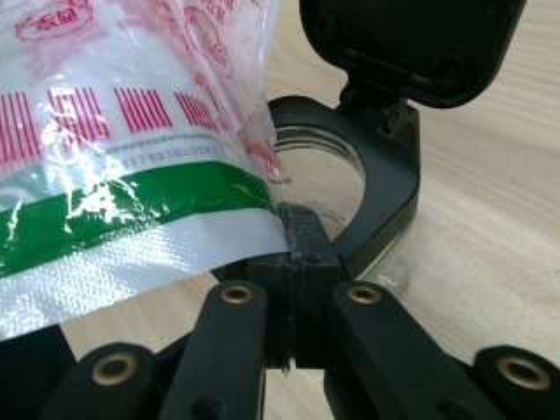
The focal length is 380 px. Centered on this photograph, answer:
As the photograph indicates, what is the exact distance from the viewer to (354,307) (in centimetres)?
6.9

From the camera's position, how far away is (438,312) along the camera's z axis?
6.93 inches

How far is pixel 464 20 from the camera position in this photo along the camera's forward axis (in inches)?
4.00

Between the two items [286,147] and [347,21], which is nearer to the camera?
[347,21]

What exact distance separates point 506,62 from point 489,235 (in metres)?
0.12

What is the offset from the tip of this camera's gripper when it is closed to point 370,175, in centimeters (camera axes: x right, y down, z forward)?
(3.0, -1.7, 1.3)

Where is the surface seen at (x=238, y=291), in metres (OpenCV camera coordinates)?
(-0.008, 0.016, 0.072)

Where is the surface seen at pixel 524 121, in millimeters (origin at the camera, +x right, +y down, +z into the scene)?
(131, -48, 217)

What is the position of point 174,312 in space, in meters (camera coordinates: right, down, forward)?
(-0.059, 0.057, 0.207)

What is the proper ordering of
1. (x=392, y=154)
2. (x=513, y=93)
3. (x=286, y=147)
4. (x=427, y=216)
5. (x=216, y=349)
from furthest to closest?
(x=513, y=93) > (x=427, y=216) > (x=286, y=147) > (x=392, y=154) > (x=216, y=349)

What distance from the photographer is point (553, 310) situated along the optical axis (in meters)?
0.17

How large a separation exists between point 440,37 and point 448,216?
11.0cm

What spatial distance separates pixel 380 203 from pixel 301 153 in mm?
49

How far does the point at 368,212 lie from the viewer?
119 millimetres

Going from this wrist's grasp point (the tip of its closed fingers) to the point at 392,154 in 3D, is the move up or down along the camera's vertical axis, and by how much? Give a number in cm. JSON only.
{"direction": "up", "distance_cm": 2.5}

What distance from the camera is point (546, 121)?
0.700 feet

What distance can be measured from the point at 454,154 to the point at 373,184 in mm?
116

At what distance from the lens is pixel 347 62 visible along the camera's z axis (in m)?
0.14

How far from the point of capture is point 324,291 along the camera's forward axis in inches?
3.09

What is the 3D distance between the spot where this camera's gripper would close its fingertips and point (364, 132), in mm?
51

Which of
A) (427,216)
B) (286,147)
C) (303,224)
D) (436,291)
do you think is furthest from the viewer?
(427,216)

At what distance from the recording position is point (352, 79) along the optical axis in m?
0.14

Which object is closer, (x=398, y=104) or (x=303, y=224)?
(x=303, y=224)

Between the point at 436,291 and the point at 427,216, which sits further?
the point at 427,216

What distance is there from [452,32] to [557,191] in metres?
0.13

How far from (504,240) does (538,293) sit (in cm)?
2.6

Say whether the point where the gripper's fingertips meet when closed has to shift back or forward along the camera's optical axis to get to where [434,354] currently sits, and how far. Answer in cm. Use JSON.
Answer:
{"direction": "back", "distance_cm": 5.5}
